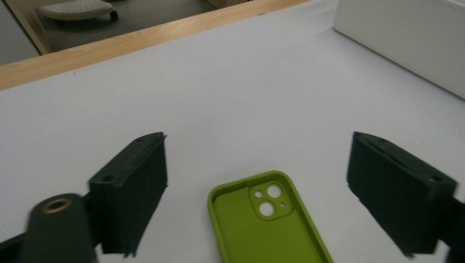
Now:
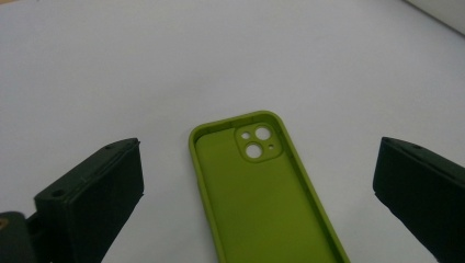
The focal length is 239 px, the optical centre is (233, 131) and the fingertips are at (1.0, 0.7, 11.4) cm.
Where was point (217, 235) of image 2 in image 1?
out of view
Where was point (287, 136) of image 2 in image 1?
[297, 194]
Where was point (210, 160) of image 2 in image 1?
[227, 219]
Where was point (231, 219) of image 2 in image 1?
out of view
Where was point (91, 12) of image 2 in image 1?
[119, 81]
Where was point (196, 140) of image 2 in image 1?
[214, 200]
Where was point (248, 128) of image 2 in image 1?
[260, 187]
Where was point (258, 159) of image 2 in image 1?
[271, 217]
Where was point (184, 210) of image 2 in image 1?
out of view
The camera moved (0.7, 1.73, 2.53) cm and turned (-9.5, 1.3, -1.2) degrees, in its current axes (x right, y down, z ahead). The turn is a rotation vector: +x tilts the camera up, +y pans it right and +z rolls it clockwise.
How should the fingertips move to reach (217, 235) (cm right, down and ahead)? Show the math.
Match in image 1: out of view, so can't triangulate
Estimated depth ≈ 15.1 cm
Right of the camera = (x - centre x) · depth / focal length = (217 - 233) · 15.1 / 239 = -1.0 cm
Down from the camera = (y - centre y) · depth / focal length = (235 - 131) · 15.1 / 239 = 6.6 cm
Offset = (right, down, depth) - fingertips = (-1.0, 6.6, 15.1) - (1.0, 0.7, 11.4) = (-2.0, 5.9, 3.7) cm
Between the fingers? no
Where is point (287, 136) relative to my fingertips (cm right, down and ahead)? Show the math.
Match in image 1: (297, 194)
Lens distortion: small
With the camera's turn undone = (297, 194) rotated by (9.5, -1.3, 1.2) degrees = (289, 154)
Disparity in y = 154 - 136 = 18 px
Pixels from centre = 154 - 131 = 23 px
Depth = (focal length · move down - pixels from centre · move ahead) / disparity = (239 · 1.73 - 23 · 2.53) / 18 = (413.47 - 58.19) / 18 = 355.28 / 18 = 19.7 cm
Right of the camera = (x - centre x) · depth / focal length = (287 - 233) · 19.7 / 239 = 4.5 cm
Down from the camera = (y - centre y) · depth / focal length = (136 - 131) · 19.7 / 239 = 0.4 cm
Offset = (right, down, depth) - fingertips = (4.5, 0.4, 19.7) - (1.0, 0.7, 11.4) = (3.5, -0.3, 8.3) cm
Between the fingers? no
